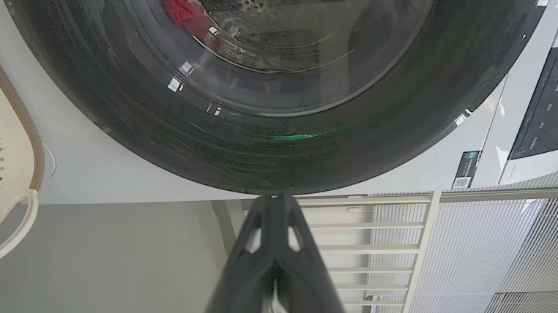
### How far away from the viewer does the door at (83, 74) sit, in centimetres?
37 cm.

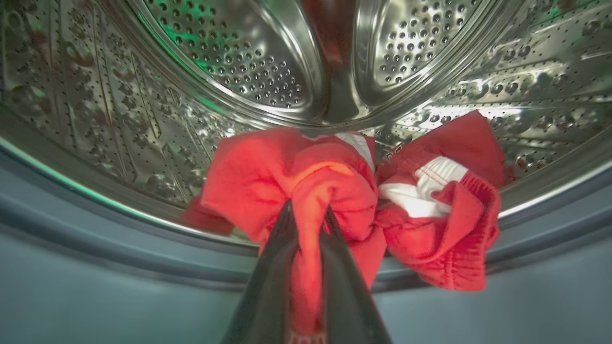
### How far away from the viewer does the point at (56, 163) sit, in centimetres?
12 cm.

